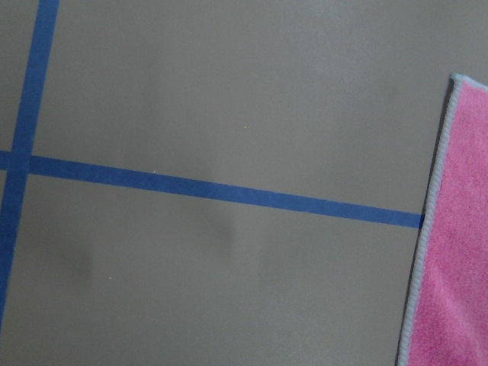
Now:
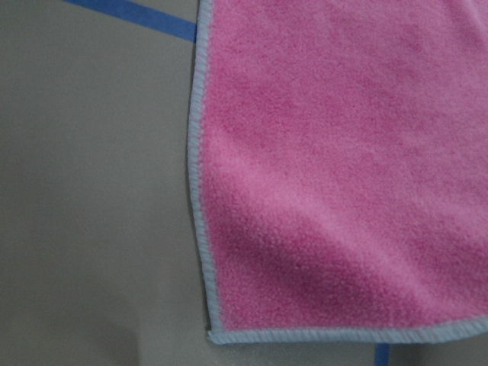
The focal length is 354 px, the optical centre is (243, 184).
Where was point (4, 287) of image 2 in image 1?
out of view
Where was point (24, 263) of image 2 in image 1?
out of view
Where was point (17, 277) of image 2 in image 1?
out of view
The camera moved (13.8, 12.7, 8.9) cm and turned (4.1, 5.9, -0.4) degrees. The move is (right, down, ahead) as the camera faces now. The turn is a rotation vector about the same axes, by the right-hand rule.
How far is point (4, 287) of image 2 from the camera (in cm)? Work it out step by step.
Same point in image 1: out of view, so can't triangulate
Depth by eye: about 14.3 cm
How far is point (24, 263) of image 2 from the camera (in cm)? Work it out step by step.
Same point in image 1: out of view, so can't triangulate
Depth by eye: about 14.7 cm
